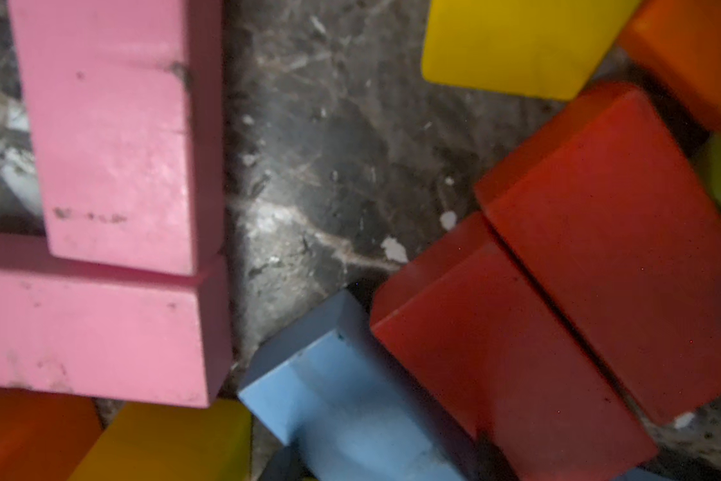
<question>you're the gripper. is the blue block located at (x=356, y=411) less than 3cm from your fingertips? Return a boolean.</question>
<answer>True</answer>
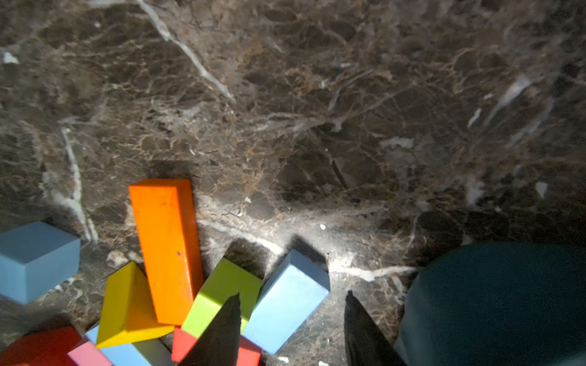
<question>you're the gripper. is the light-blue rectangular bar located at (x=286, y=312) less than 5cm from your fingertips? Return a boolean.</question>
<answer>True</answer>
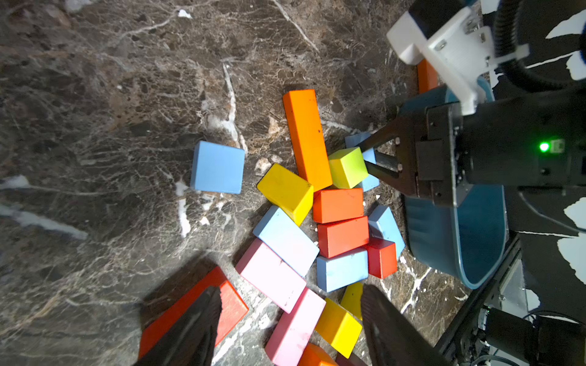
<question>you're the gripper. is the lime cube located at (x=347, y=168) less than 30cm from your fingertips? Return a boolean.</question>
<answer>True</answer>
